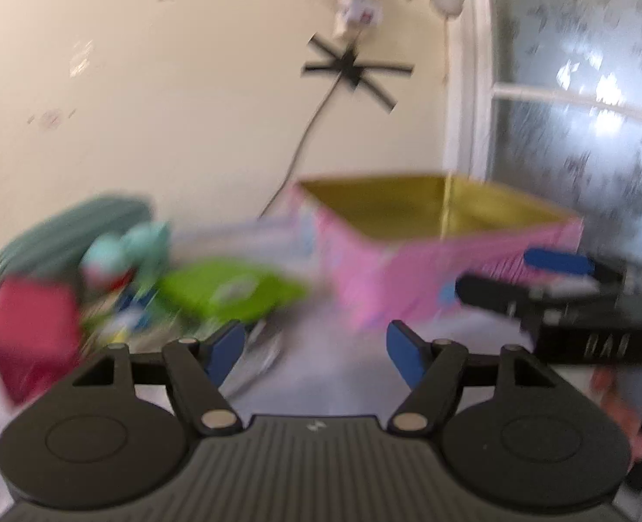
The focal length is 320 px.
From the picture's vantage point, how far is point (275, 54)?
425 mm

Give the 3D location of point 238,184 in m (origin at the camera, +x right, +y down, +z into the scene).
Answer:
(-0.131, -0.121, 0.495)

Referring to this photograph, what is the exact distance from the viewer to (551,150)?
45.4 centimetres

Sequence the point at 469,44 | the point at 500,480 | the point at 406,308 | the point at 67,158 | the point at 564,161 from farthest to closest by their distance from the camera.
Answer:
the point at 469,44 → the point at 564,161 → the point at 67,158 → the point at 406,308 → the point at 500,480

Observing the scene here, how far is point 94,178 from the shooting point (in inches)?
15.19

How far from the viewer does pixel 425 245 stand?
0.253 metres

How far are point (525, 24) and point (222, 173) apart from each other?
2.081ft

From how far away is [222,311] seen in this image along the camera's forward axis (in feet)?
0.777

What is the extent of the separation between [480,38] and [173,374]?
0.743m

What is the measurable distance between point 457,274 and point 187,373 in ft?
0.825

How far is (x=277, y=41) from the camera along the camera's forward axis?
41.6 cm

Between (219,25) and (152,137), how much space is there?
0.644 ft

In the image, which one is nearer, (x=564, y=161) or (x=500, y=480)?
(x=500, y=480)

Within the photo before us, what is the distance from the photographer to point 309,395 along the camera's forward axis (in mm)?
212

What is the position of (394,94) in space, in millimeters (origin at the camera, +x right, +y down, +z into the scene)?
(139, -311, 538)

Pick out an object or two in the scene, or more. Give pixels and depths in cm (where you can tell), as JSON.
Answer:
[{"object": "open pink tin box", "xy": [409, 272], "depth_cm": 25.8}, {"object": "teal pouch", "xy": [71, 232], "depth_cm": 23.0}, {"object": "teal plush toy", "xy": [122, 254], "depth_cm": 25.0}, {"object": "green packet", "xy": [231, 292], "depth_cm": 25.0}, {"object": "red box", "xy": [31, 332]}]

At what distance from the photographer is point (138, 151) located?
40.2cm
